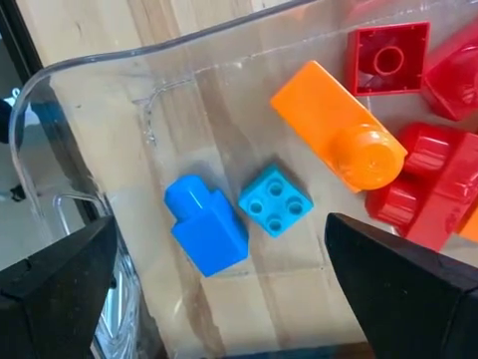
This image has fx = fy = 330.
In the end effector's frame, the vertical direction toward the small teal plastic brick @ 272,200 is down.
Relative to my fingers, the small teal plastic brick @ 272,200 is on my right.
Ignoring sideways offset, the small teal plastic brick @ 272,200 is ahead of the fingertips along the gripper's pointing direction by 80 mm.
